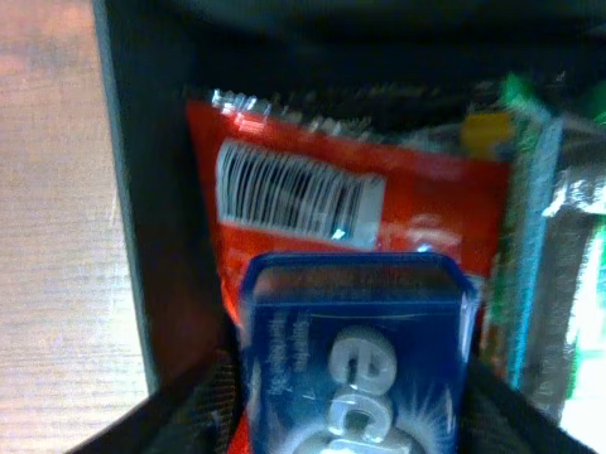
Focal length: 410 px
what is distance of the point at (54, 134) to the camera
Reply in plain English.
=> By my estimate, the point at (54, 134) is 0.158 m from the camera.
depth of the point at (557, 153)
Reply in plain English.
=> The photo places the point at (557, 153) at a depth of 0.095 m.
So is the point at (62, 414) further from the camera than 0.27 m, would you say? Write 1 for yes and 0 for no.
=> 0
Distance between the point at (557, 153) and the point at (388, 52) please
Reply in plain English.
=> Taking depth into account, the point at (557, 153) and the point at (388, 52) are 0.069 m apart.
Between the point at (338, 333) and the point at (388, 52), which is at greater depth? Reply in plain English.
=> Of the point at (338, 333) and the point at (388, 52), the more remote from the camera is the point at (388, 52).
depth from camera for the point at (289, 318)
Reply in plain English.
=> The point at (289, 318) appears at a camera distance of 0.077 m.
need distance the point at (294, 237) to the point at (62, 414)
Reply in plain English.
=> The point at (62, 414) lies at a distance from the point at (294, 237) of about 0.162 m.
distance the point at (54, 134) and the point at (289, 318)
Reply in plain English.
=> The distance from the point at (54, 134) to the point at (289, 318) is 0.130 m.
